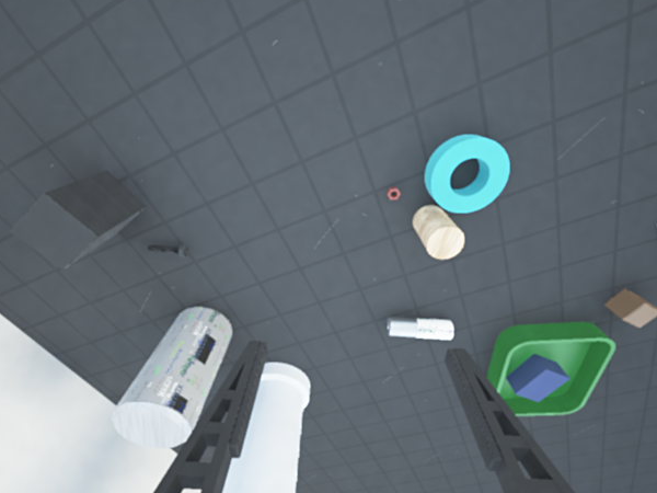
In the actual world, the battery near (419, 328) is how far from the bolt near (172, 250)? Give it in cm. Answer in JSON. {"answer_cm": 27.4}
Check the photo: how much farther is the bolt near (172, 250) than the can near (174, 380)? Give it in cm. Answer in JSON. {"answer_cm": 3.8}
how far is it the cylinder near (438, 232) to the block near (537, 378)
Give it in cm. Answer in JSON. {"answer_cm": 25.8}
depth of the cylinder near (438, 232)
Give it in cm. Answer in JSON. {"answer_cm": 22.7}
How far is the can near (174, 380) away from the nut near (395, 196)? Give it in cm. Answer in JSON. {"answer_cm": 25.4}
